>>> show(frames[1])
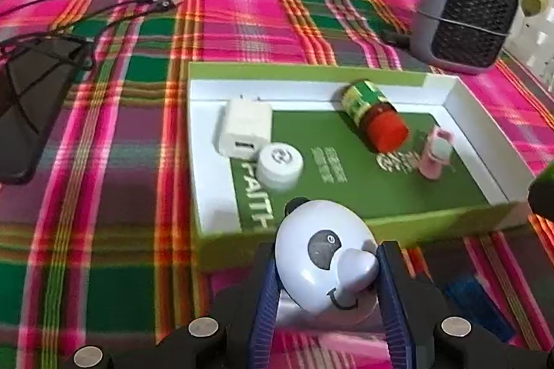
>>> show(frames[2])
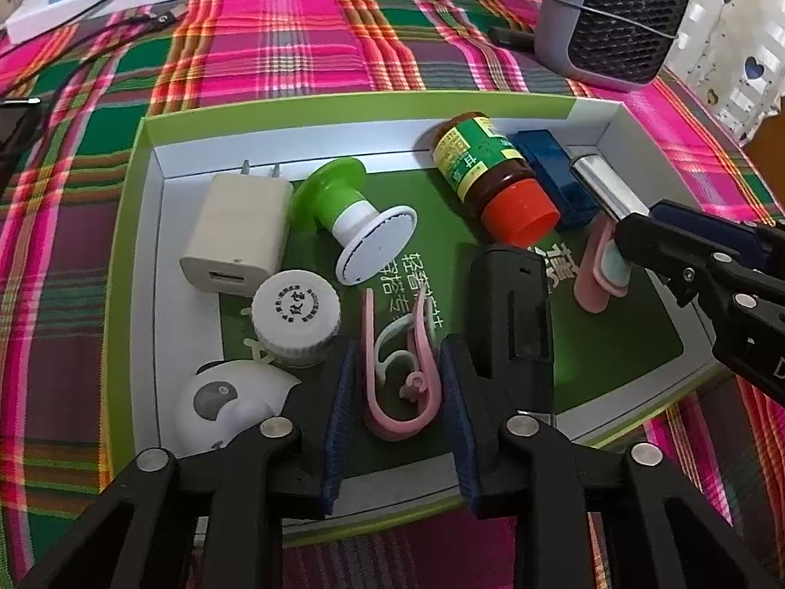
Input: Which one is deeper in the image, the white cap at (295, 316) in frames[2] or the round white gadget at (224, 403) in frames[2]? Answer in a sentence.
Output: The white cap is the farther one.
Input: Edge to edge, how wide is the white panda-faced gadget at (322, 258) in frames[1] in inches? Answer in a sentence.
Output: I'd say 1 inch.
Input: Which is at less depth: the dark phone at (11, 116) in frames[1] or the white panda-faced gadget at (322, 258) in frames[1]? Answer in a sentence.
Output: It's the white panda-faced gadget.
